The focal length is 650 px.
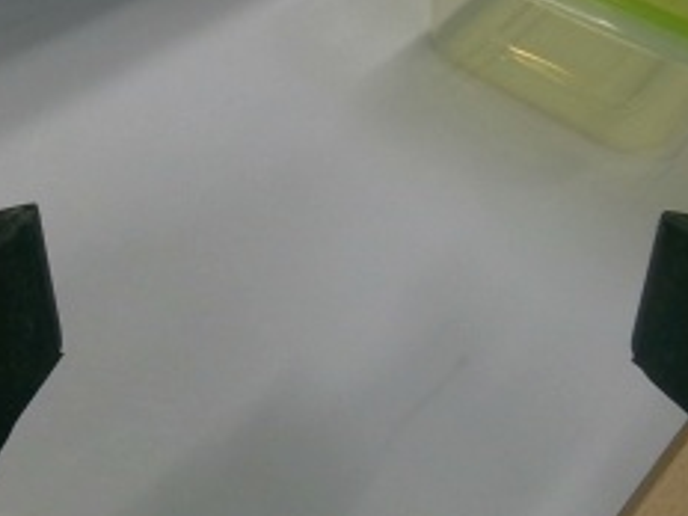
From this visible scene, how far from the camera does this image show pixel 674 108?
0.217 m

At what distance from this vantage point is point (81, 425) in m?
0.139

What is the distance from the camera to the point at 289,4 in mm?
231

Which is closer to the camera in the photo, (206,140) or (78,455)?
(78,455)

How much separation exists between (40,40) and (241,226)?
105 mm

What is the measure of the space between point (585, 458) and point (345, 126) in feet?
0.371

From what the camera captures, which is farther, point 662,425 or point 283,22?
point 283,22

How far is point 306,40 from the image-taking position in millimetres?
220

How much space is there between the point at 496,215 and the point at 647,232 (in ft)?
0.141

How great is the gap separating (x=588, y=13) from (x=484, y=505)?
4.89 inches

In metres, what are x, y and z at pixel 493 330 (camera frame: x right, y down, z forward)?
(0.037, 0.018, 0.163)

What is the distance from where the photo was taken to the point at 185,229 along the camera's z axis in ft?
0.562

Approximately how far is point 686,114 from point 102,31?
19.6 centimetres

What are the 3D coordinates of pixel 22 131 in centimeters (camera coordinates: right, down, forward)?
(-9.6, -3.8, 18.6)

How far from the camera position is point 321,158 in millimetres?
190

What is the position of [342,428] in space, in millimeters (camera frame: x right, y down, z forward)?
(-1, 38, 145)

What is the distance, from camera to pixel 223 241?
6.69 inches

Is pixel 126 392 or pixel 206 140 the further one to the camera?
pixel 206 140

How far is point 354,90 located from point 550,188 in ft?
0.223

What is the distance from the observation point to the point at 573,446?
0.148 meters

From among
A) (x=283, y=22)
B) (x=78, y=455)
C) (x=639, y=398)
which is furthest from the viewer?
(x=283, y=22)

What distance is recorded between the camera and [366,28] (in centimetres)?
22.6

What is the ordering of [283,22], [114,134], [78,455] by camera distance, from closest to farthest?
1. [78,455]
2. [114,134]
3. [283,22]
